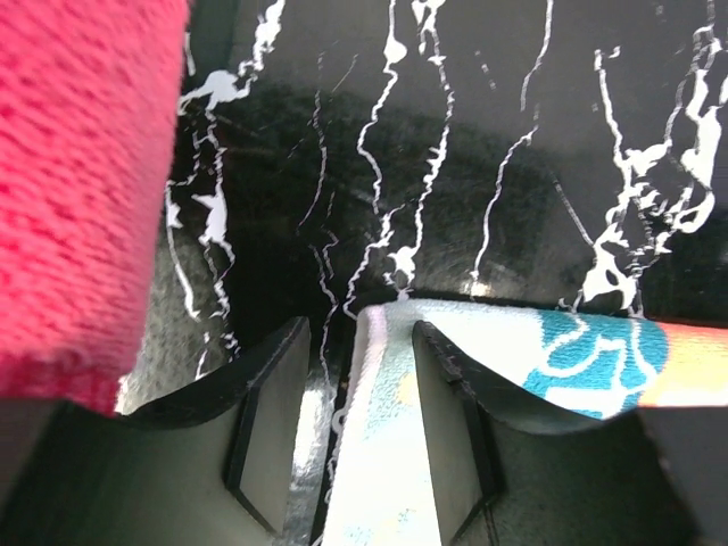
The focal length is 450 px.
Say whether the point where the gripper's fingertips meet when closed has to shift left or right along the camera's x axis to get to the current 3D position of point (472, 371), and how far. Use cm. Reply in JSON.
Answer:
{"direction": "right", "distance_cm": 2.5}

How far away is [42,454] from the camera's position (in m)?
0.034

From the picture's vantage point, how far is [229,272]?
14.3cm

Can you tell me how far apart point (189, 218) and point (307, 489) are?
107 millimetres

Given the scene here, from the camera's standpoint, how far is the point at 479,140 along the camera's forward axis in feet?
0.516

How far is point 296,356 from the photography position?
0.428 ft

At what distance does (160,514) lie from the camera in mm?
54

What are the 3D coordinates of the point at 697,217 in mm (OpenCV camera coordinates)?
(145, -26, 191)

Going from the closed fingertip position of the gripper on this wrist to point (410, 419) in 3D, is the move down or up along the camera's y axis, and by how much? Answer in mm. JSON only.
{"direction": "down", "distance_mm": 34}

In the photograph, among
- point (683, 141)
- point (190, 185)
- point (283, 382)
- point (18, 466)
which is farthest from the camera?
point (683, 141)

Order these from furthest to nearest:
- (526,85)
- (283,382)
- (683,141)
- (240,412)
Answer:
(683,141) > (526,85) > (283,382) > (240,412)

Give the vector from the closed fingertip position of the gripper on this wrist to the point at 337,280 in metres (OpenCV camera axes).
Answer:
(-0.008, -0.018, 0.004)

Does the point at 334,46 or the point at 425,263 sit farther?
the point at 425,263

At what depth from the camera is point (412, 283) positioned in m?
0.161

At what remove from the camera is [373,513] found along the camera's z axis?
0.556 ft

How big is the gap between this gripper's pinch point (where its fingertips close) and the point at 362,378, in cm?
1.7

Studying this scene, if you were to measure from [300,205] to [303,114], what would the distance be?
0.094 ft

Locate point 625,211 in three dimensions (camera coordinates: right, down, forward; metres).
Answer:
(0.106, -0.027, 0.180)

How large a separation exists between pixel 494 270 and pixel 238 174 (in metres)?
0.098

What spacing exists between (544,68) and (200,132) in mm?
121

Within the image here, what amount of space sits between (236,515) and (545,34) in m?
0.174

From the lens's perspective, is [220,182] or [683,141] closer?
[220,182]

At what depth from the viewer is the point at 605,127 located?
0.170 m

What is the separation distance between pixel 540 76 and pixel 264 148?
102 mm

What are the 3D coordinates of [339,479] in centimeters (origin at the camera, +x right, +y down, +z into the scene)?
(-1.0, 7.5, 16.3)

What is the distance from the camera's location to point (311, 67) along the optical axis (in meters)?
0.138
